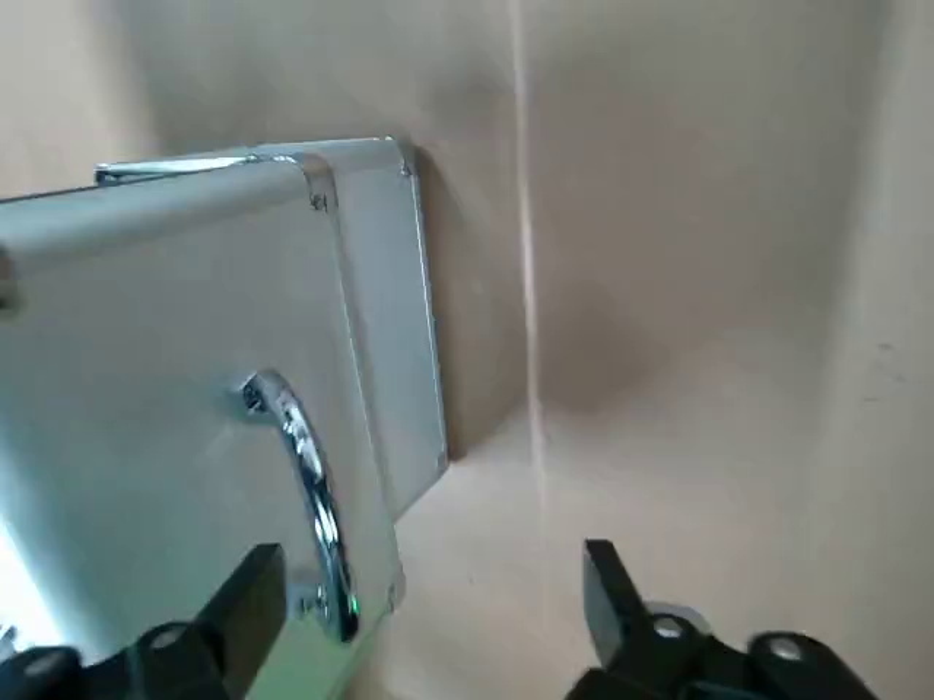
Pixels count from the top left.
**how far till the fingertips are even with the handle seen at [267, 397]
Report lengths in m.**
0.093 meters

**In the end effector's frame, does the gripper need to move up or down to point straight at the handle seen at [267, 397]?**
Up

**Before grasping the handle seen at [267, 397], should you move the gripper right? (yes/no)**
No

